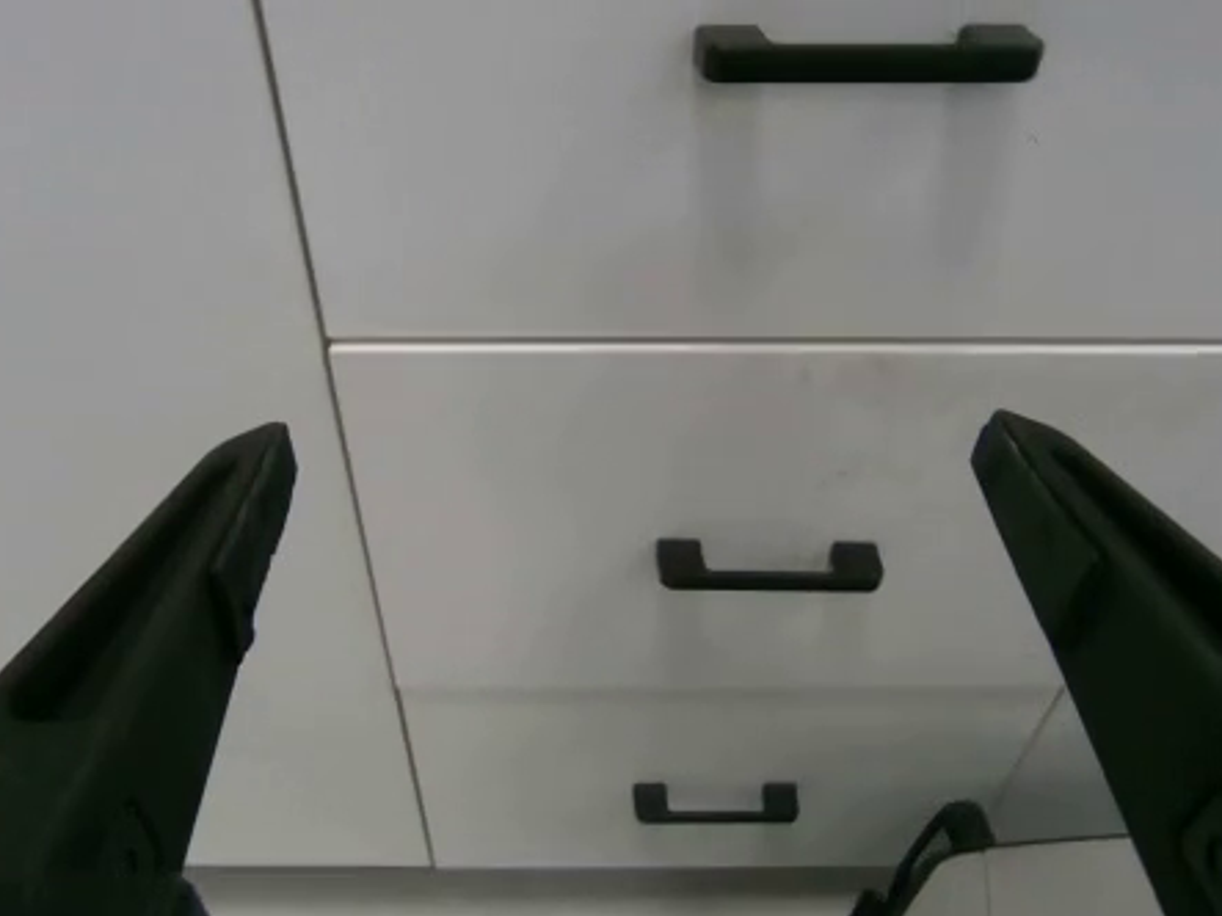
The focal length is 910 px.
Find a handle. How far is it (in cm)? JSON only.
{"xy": [994, 53], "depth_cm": 27.5}
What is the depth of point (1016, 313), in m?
0.350
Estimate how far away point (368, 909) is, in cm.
68.7
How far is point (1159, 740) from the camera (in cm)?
9.0
